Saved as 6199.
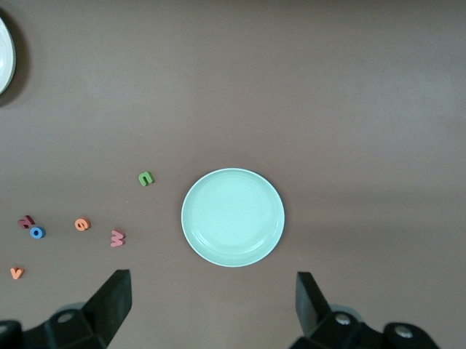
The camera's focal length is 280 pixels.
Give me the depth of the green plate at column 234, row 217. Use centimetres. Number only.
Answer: 56.1
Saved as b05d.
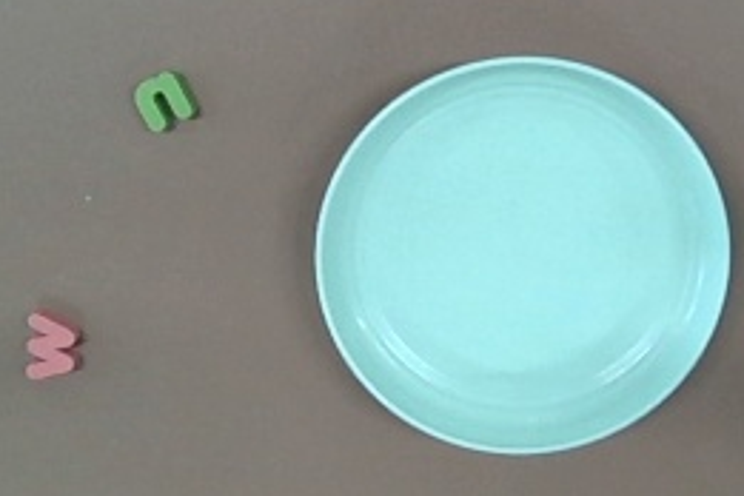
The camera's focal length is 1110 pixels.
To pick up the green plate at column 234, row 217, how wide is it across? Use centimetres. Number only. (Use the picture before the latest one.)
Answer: 19.9
